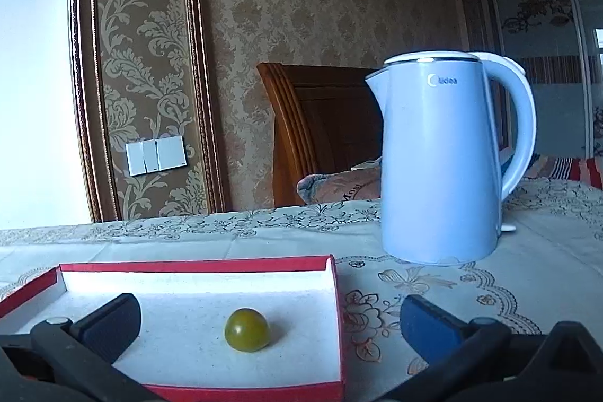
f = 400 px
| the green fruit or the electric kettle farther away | electric kettle |
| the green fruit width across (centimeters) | 3.5 |
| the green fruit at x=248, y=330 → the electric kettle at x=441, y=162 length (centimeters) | 26.8 |
